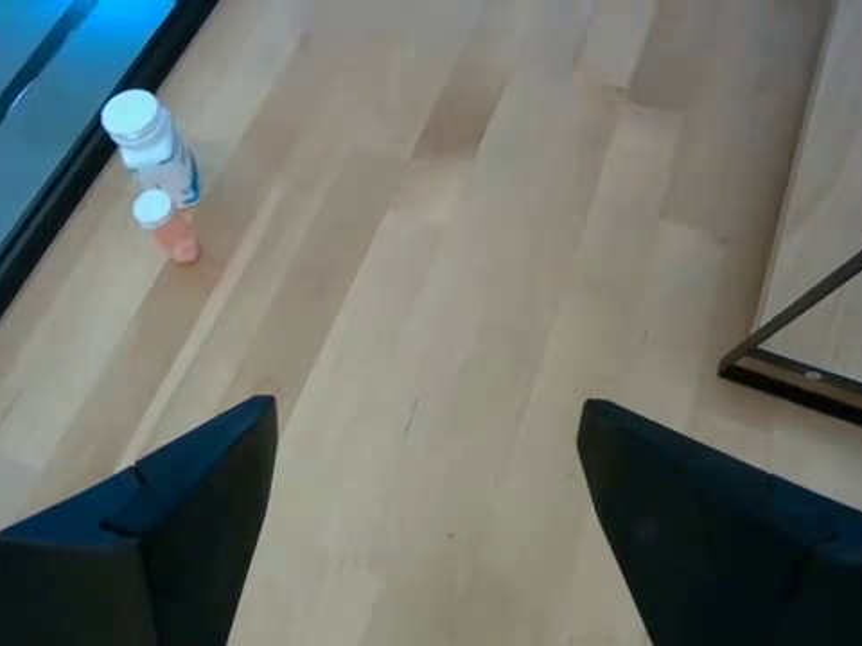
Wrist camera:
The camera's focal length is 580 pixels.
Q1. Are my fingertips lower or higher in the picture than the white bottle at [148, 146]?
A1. lower

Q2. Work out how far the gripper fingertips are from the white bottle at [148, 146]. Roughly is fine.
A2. 0.36 metres

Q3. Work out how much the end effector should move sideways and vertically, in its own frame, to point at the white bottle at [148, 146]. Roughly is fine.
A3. left by 0.17 metres; up by 0.04 metres

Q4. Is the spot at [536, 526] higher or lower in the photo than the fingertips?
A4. lower

